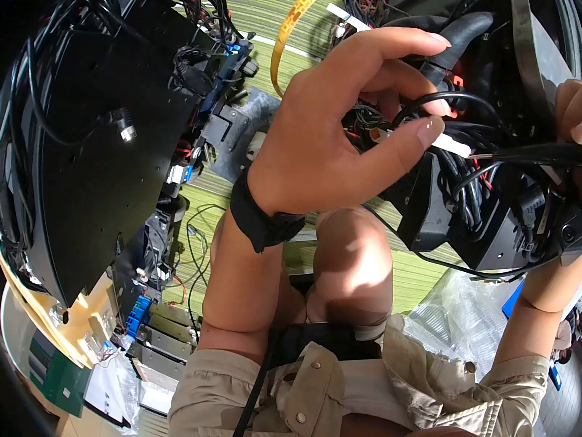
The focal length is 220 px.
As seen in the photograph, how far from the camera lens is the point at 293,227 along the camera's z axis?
14.5 cm

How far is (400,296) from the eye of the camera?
3.241 ft

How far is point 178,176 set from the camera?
0.41 metres

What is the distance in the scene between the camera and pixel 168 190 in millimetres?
529

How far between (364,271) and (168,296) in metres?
0.99

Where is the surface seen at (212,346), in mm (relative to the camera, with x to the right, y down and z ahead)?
(-86, 132, 197)

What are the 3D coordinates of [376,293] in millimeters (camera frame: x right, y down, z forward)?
(117, 105, 283)

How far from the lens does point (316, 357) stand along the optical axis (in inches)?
7.74

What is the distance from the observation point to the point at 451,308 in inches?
31.50

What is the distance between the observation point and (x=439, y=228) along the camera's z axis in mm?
147

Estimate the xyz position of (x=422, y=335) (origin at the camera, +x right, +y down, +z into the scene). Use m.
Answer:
(0.636, 0.594, 0.869)

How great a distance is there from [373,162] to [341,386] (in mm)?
198

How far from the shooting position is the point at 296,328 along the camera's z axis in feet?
1.15

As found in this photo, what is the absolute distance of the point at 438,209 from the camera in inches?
5.48
